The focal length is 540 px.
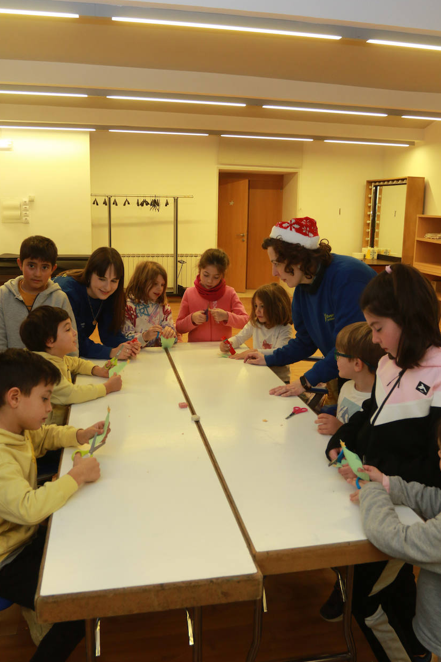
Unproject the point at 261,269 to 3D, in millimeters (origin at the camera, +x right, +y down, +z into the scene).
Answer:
(814, -1226, 10823)

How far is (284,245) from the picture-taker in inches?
93.3

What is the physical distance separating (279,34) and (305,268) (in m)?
2.62

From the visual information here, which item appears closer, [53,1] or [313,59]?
[53,1]

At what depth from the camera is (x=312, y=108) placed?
6.61 meters

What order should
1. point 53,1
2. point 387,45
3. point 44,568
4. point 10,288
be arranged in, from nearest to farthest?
point 44,568 < point 10,288 < point 53,1 < point 387,45

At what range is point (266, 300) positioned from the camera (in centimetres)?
321

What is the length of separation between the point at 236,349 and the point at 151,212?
6754 millimetres

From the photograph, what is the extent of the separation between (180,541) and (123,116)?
767 cm

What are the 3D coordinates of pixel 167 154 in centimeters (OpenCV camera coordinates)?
(-93, -306, 934)

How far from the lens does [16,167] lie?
815 centimetres

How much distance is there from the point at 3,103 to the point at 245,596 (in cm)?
809

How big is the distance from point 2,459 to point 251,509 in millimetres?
691

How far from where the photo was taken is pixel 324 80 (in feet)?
20.2

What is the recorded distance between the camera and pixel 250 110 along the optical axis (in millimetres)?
7879

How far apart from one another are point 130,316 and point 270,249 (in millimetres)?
1253

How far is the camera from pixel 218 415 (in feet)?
6.94

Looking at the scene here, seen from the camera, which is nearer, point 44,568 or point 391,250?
point 44,568

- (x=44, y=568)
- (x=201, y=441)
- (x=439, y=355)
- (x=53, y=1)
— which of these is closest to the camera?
(x=44, y=568)

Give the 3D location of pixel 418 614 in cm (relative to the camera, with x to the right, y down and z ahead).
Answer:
(54, 77, 149)

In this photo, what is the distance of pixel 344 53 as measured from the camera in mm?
5092

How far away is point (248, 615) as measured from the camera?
205cm

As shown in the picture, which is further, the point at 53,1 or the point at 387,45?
the point at 387,45
